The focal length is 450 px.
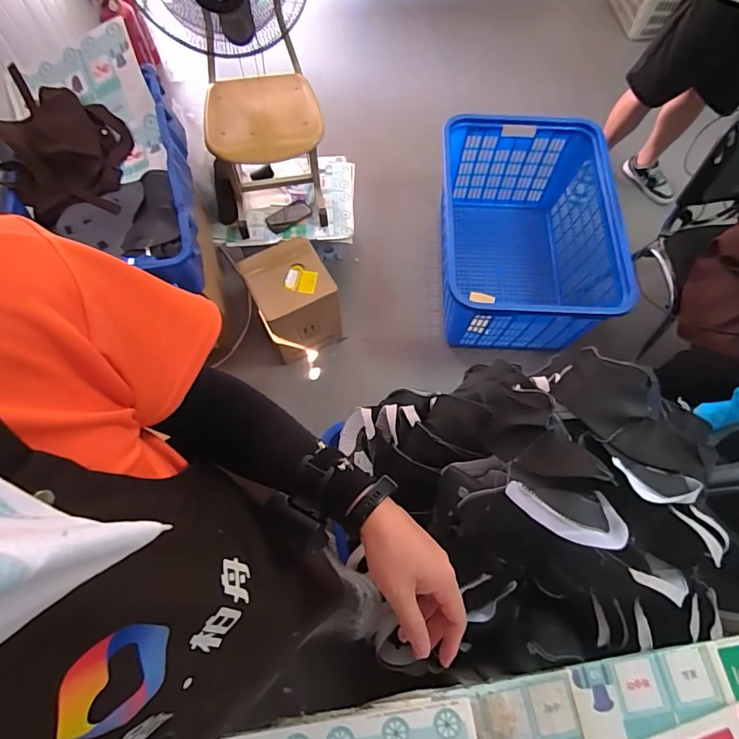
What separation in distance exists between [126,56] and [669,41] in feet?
5.37

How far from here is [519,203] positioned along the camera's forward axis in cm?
192.5

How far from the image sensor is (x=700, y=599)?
0.80 m

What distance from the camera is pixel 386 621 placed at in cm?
100.5

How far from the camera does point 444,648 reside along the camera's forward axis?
43.6cm

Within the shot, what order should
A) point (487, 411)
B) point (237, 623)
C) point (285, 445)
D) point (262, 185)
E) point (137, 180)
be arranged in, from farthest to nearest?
point (262, 185) → point (137, 180) → point (487, 411) → point (285, 445) → point (237, 623)

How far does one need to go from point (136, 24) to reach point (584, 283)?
220.0 centimetres

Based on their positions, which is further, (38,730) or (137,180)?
(137,180)

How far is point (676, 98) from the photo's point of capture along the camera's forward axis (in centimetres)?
166.5

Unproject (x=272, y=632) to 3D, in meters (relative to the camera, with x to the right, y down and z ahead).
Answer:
(-0.091, 0.248, 0.428)

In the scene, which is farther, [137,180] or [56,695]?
[137,180]

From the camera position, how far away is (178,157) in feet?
4.08

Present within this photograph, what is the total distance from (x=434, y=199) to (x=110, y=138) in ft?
4.07

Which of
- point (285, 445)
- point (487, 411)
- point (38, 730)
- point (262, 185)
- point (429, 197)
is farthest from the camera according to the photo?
point (429, 197)

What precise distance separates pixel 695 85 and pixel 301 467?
1.94 meters

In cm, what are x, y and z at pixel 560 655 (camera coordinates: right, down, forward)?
(31.8, 47.6, 75.7)

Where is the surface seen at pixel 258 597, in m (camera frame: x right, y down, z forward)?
(-0.098, 0.201, 0.400)

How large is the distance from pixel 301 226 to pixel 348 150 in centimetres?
73.4

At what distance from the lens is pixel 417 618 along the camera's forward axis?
0.41 m

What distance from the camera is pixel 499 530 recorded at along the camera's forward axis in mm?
745

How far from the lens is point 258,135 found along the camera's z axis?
134.2 centimetres

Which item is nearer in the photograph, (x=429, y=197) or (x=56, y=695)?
(x=56, y=695)

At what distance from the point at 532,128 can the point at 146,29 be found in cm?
171.0
